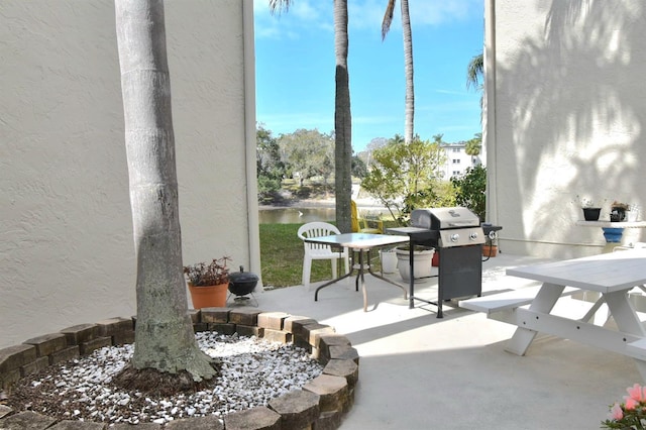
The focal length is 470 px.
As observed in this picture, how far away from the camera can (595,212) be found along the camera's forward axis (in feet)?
19.2

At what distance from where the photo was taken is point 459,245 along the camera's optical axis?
3.99 meters

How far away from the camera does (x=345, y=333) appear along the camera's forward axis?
142 inches

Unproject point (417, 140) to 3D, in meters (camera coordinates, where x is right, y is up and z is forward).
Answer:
(1.44, 1.13, 7.20)

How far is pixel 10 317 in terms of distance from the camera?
11.2 feet

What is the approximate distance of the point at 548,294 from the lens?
2955 mm

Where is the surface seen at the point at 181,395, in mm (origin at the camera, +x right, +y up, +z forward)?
(-644, -818, 2148)

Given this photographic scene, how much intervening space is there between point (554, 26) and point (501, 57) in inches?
35.0

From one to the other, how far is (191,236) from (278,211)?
61.9 feet

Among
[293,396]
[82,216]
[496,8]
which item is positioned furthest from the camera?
[496,8]

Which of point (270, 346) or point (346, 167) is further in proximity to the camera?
point (346, 167)

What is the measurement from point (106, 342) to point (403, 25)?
12592 millimetres

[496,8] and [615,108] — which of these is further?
[496,8]

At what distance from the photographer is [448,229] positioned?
3928mm

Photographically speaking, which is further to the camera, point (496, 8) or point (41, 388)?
point (496, 8)

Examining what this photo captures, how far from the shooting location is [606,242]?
5.88 meters

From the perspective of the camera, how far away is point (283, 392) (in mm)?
2281

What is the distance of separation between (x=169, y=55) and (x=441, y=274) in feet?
10.2

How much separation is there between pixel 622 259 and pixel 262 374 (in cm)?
255

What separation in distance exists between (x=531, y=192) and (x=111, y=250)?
233 inches

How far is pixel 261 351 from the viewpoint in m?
2.85

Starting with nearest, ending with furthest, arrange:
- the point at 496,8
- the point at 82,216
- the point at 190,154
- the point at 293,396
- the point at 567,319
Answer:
the point at 293,396 → the point at 567,319 → the point at 82,216 → the point at 190,154 → the point at 496,8

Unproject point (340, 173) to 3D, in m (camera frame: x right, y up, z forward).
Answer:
(0.28, 0.67, 7.53)
